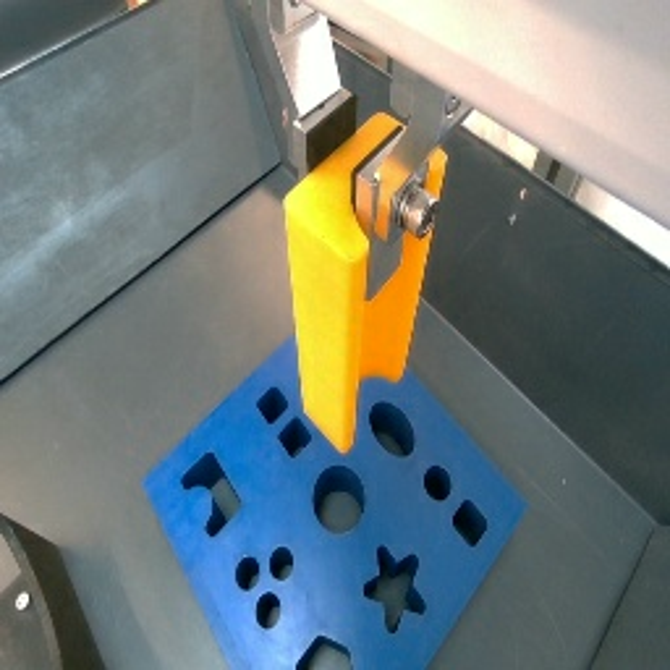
the point at x=168, y=223 depth value:
523 mm
the board seen at x=263, y=503 depth value:
334 mm
the point at x=658, y=501 depth value:
357 mm
the point at x=142, y=320 depth value:
480 mm
the point at x=252, y=56 depth value:
562 mm
the point at x=433, y=263 depth value:
457 mm
measured distance the board seen at x=263, y=503 to the point at x=168, y=223:
321 mm
the point at x=359, y=409 z distance from camera:
367 mm
